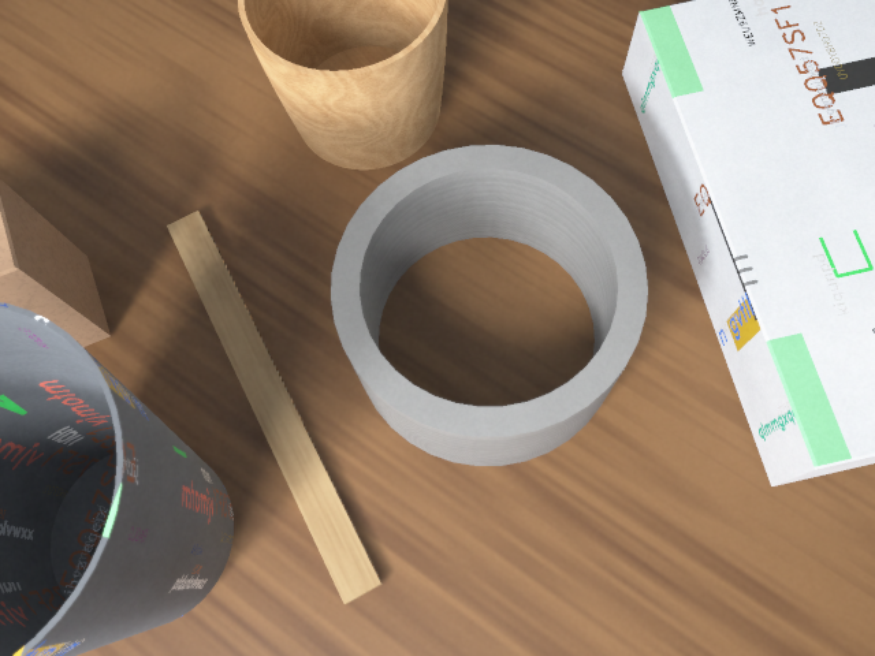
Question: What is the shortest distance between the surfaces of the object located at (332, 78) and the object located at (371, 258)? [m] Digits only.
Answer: 0.027

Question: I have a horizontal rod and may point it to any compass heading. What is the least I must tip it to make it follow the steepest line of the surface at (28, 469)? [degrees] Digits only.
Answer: 84

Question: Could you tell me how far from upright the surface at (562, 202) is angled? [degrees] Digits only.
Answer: 0

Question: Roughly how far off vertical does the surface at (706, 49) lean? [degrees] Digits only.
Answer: 90

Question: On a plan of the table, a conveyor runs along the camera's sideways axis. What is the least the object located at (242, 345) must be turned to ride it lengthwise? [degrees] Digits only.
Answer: 62

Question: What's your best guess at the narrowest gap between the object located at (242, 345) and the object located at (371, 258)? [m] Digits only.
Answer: 0.024

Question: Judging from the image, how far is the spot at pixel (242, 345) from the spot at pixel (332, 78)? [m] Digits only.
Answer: 0.096

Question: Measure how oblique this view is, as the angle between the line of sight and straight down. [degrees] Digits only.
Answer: 20

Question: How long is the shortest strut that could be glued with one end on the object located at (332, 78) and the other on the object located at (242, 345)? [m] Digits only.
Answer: 0.048

